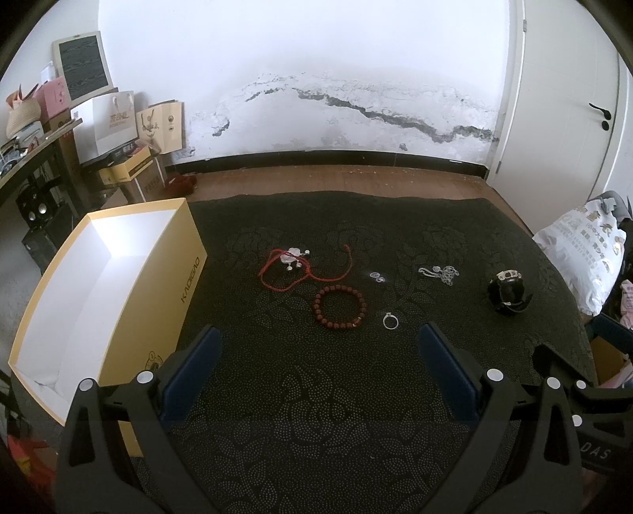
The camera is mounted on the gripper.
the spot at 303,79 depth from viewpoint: 1159 millimeters
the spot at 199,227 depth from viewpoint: 409 millimeters
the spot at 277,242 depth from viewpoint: 377 millimeters
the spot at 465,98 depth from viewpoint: 1161 millimeters
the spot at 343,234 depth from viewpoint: 387 millimeters
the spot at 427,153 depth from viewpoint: 1489 millimeters
